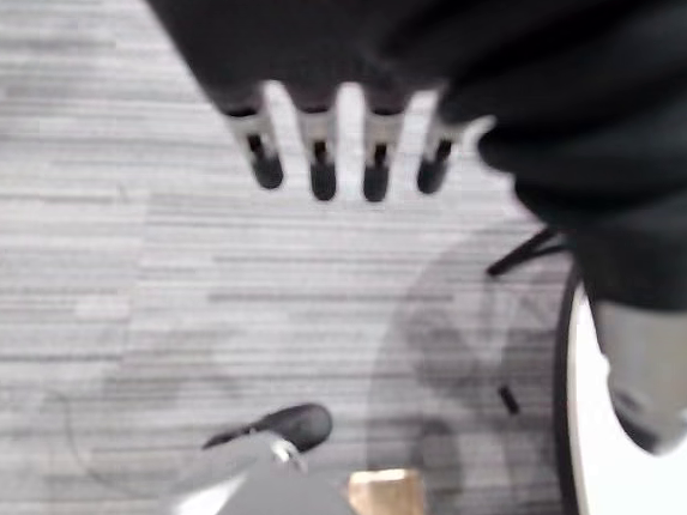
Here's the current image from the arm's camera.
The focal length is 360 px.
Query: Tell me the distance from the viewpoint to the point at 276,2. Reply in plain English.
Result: The point at 276,2 sits 65 millimeters from the camera.
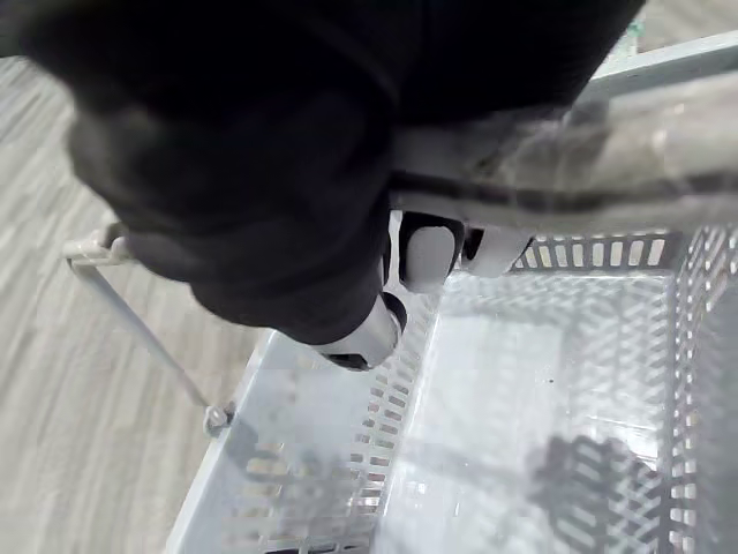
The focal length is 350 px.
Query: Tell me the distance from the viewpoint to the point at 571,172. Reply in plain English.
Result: The point at 571,172 sits 63 millimeters from the camera.
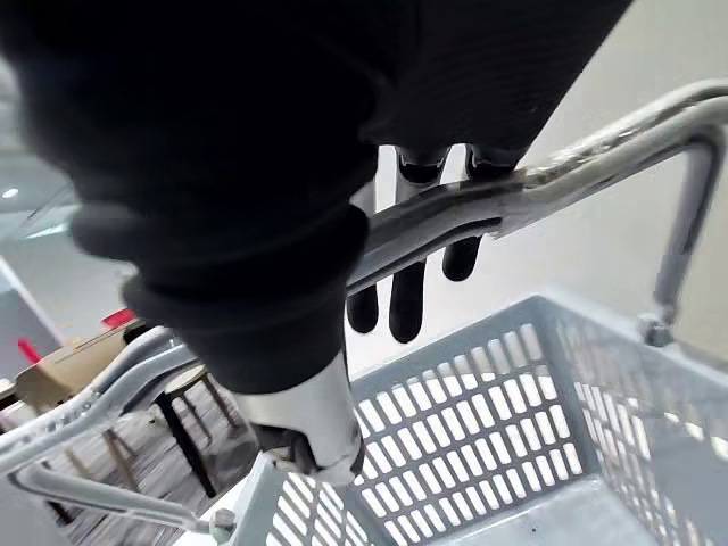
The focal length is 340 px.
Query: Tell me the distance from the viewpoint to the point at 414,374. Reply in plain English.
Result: The point at 414,374 sits 306 millimeters from the camera.
